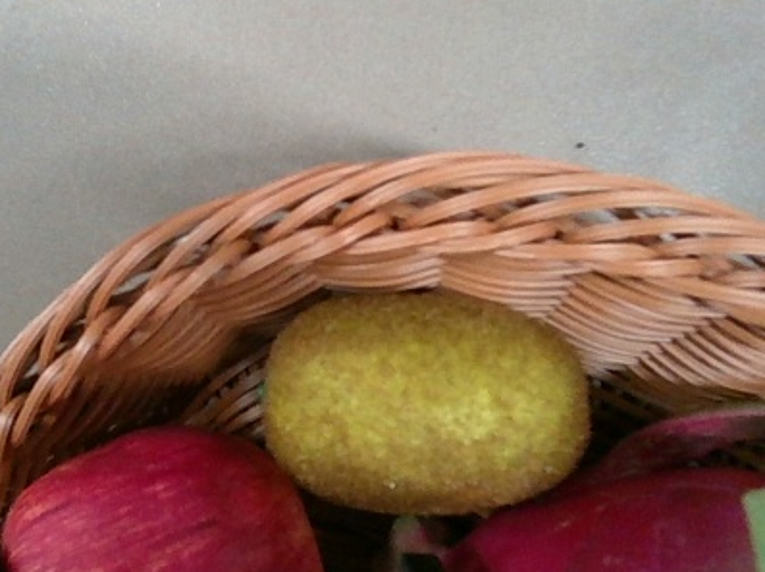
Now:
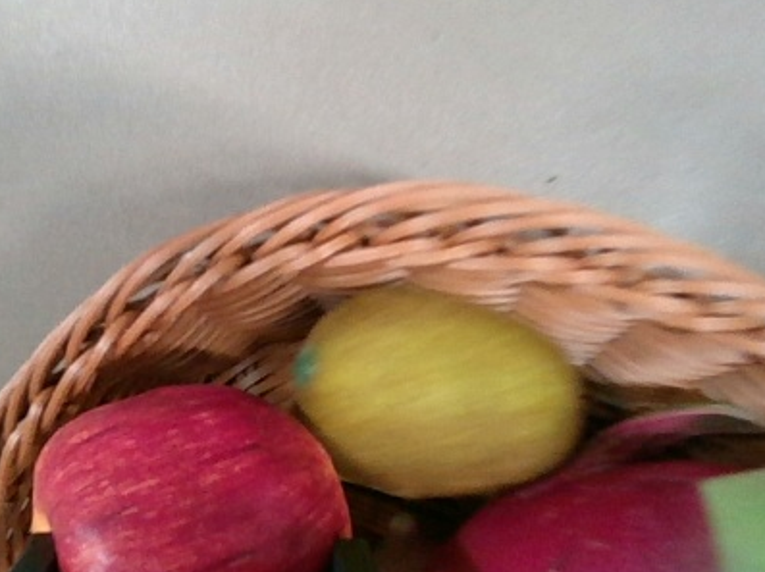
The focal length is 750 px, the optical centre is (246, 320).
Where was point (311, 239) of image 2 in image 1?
[331, 222]
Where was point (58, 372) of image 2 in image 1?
[31, 377]
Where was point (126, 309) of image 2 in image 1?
[110, 303]
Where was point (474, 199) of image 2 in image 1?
[529, 173]
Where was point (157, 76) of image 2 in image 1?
[144, 31]
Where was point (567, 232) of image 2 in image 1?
[638, 213]
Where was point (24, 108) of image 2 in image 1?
out of view
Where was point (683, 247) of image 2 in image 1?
out of view
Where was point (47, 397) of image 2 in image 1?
[18, 406]
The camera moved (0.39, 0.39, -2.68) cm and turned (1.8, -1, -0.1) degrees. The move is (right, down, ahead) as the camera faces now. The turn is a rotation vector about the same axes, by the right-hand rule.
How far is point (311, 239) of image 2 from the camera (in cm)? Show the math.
In image 1: (331, 222)
Lens distortion: small
Corrected for the turn = (331, 222) rotated by (-1.8, 1, 0.1) degrees = (344, 246)
Parallax in x = 344 − 311 = 33 px
Pixels from centre = 344 − 246 = 98 px
Depth = (focal length × move right − pixels from centre × move ahead) / parallax = (750 × 0.39 − 98 × (-2.68)) / 33 = (292.5 − (-262.64)) / 33 = 555.14 / 33 = 16.8 cm
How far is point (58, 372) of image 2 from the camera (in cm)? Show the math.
In image 1: (31, 377)
Lens distortion: small
Corrected for the turn = (31, 377) rotated by (-1.8, 1, 0.1) degrees = (44, 400)
Parallax in y = 400 − 372 = 28 px
Pixels from centre = 400 − 320 = 80 px
Depth = (focal length × move down − pixels from centre × move ahead) / parallax = (750 × 0.39 − 80 × (-2.68)) / 28 = (292.5 − (-214.4)) / 28 = 506.9 / 28 = 18.1 cm
